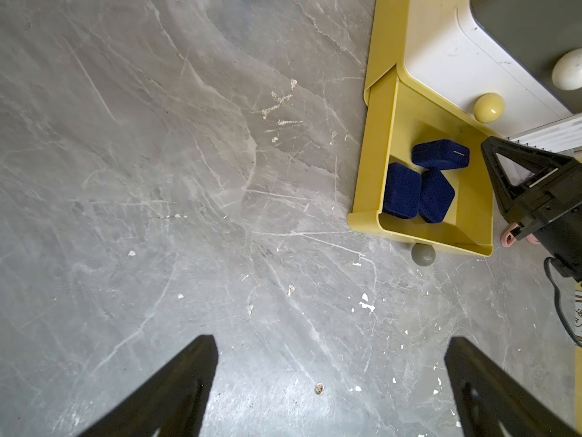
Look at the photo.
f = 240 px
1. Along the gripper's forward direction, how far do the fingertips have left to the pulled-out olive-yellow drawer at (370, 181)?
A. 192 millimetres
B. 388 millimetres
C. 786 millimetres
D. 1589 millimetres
A
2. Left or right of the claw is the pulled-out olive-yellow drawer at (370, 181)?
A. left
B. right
B
